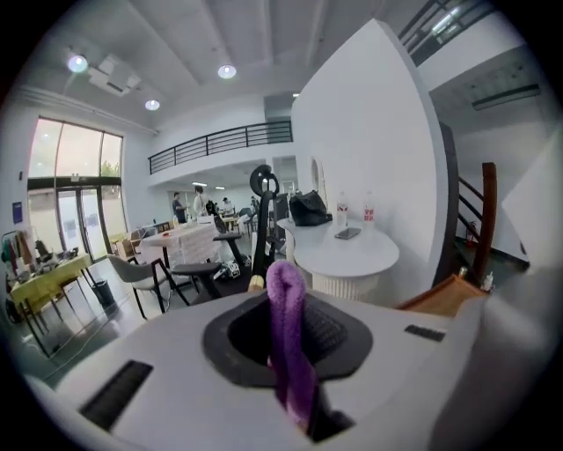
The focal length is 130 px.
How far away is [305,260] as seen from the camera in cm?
42.7

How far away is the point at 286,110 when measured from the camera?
416.7 centimetres

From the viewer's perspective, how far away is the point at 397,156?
505mm

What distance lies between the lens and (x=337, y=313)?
0.07m

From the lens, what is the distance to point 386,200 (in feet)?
2.13

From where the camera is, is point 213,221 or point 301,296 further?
point 213,221

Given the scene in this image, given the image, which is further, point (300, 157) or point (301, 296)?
point (300, 157)

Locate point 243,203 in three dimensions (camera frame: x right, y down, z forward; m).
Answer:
(-1.640, -0.885, 5.345)

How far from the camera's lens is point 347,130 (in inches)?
36.64

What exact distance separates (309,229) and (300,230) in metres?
0.06

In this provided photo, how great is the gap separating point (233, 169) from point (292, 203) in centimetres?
440.8

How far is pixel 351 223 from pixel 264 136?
14.823 ft

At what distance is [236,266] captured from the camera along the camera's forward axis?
92.8cm

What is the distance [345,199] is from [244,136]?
4.58 m

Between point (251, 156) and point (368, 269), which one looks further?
point (251, 156)

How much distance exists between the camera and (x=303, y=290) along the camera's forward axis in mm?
89

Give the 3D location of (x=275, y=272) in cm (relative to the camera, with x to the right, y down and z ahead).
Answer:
(-0.5, 3.5, 9.4)
